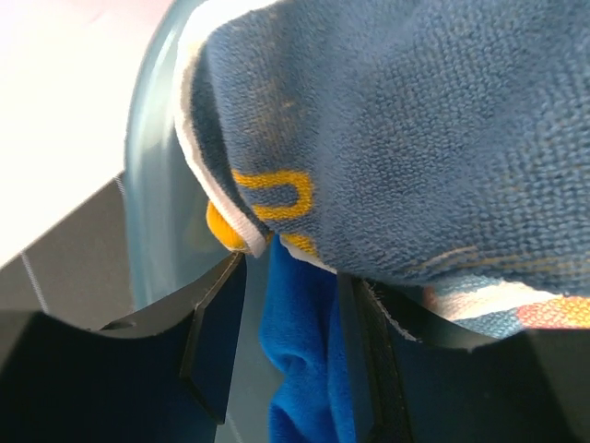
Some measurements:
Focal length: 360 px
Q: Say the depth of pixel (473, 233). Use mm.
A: 75
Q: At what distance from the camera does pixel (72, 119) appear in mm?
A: 236
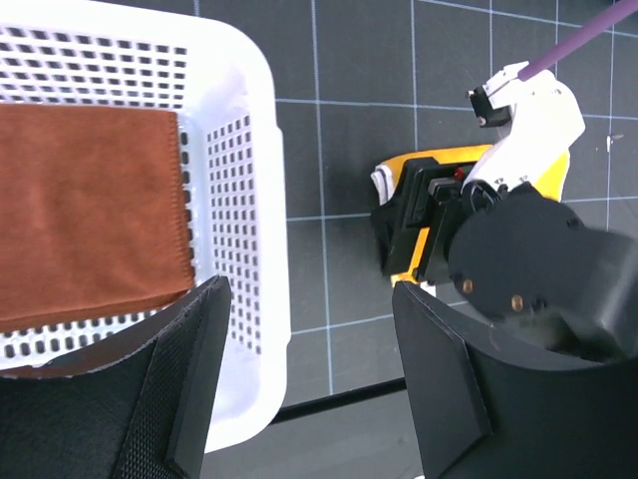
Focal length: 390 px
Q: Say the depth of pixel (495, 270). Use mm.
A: 164
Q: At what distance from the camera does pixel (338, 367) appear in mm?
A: 395
